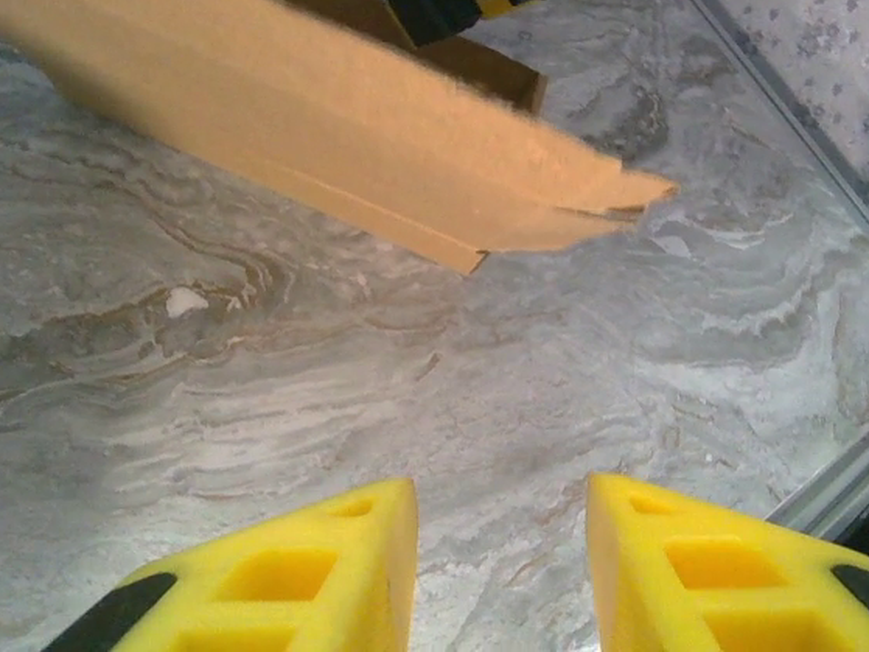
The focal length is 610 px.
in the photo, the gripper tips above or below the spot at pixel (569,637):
above
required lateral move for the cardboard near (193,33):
left
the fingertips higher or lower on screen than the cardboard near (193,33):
lower
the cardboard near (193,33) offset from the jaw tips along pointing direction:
5 in
